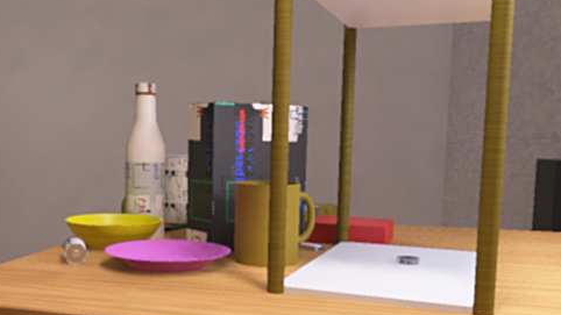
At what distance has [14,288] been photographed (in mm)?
601

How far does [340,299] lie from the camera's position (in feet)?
2.026

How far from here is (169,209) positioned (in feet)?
3.616

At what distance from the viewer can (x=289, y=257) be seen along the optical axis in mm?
770

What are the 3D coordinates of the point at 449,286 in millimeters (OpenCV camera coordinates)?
(168, 130, 663)

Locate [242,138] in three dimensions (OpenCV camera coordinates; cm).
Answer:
(-5.1, -2.5, 86.4)

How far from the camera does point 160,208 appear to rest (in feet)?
3.134

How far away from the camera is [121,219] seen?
928 mm

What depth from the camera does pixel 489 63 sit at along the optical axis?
57.4cm

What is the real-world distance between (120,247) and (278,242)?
0.242 metres

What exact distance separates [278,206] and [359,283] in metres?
0.120

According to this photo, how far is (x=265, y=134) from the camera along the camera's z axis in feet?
2.916

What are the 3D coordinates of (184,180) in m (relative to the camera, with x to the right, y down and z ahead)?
(-0.164, 0.039, 1.098)

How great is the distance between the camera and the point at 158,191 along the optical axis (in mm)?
952
